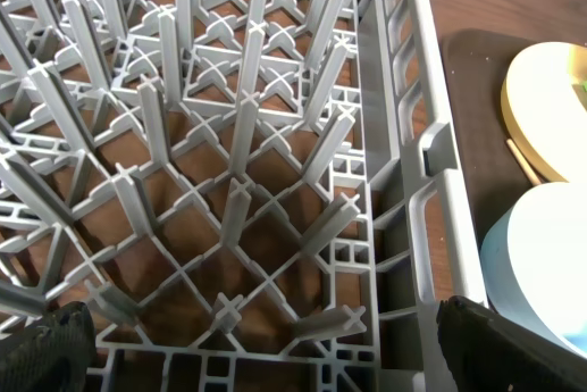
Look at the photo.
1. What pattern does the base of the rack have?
It has an open lattice of crisscrossing diagonal bars.
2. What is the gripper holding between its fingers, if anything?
It doesn't appear to be holding anything.
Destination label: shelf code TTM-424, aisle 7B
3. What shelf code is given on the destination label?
TTM-424
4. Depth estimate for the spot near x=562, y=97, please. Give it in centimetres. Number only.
35.9
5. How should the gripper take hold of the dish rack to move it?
Grip its outer rim and keep it level.
